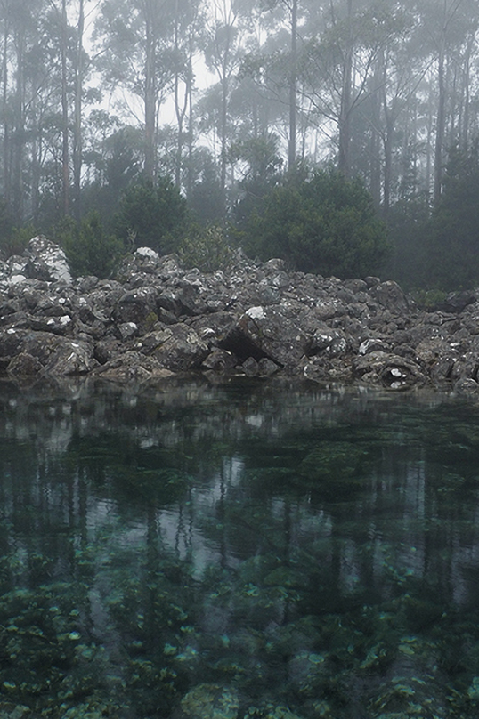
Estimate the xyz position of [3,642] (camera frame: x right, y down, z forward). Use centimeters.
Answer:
(-106, 128, 300)

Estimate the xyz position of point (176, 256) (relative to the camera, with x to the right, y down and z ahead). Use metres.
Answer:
(-1.78, -2.84, 20.03)

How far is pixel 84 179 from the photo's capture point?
31703 millimetres

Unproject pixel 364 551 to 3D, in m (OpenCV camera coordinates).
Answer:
(0.77, 1.19, 4.22)

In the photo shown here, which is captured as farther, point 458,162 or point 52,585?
point 458,162

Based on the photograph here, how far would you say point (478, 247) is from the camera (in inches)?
890

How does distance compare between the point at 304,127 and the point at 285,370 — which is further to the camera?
the point at 304,127

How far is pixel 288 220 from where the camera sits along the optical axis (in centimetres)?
2089

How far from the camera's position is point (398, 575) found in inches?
151

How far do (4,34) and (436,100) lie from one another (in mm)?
26764

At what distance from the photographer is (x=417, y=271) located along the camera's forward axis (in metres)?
22.9

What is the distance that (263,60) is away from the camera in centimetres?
2885

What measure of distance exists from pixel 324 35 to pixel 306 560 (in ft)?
90.3

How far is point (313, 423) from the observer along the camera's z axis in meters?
8.49

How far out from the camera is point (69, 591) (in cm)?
355

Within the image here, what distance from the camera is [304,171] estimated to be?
2480 cm

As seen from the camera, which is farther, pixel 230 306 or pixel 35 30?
pixel 35 30

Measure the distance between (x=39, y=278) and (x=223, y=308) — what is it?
224 inches

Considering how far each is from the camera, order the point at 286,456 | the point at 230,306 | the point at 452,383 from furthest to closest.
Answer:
the point at 230,306 > the point at 452,383 > the point at 286,456

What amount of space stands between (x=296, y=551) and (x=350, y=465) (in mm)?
2219

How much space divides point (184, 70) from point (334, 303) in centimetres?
2723

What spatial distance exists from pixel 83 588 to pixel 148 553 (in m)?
0.63

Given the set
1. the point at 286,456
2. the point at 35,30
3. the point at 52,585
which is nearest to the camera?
the point at 52,585
